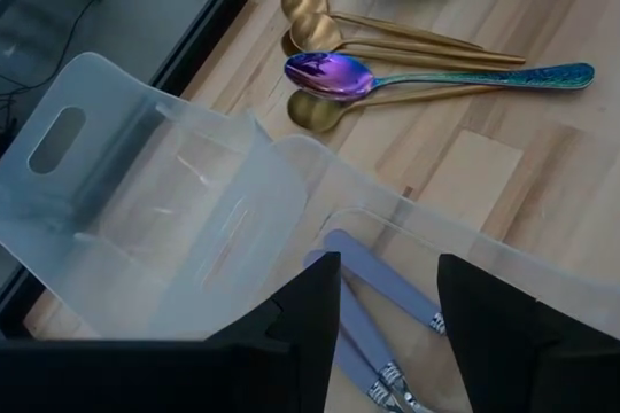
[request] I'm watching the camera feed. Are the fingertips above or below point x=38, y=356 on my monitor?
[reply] above
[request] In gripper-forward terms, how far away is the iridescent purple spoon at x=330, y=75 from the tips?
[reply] approx. 7.4 in
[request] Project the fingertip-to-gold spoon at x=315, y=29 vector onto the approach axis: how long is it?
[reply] approx. 8.9 in
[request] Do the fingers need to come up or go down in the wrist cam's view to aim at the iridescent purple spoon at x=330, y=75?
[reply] up
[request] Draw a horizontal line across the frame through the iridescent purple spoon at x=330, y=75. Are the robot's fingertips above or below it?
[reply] below
